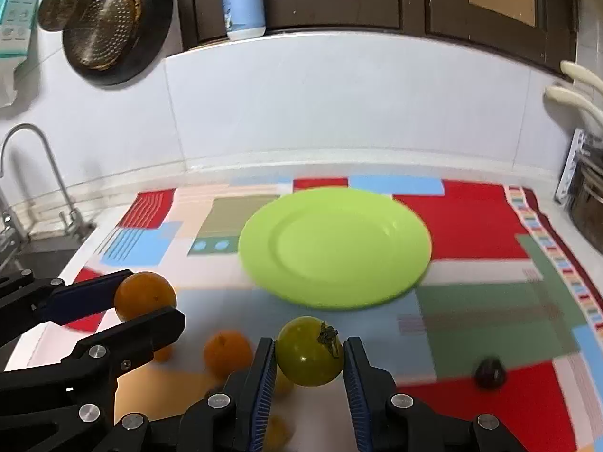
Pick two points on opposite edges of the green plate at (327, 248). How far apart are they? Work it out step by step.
Actual size ≈ 21.2 cm
Edge pixels: (238, 245), (431, 251)
Size in the image = √((431 − 238)² + (251 − 245)²) = 193 px
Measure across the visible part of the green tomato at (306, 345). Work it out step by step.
Actual size ≈ 2.9 cm
Edge pixels: (297, 317), (319, 385)
Size in the image = √((319 − 297)² + (385 − 317)²) = 71 px
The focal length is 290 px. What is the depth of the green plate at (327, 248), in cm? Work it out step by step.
Depth = focal length × actual size / size in the image = 290 × 21.2 / 193 = 31.9 cm
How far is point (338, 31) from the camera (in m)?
0.338
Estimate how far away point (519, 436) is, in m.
0.158
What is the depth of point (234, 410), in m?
0.070
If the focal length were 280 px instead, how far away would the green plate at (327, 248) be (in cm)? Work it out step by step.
Depth = focal length × actual size / size in the image = 280 × 21.2 / 193 = 30.8 cm
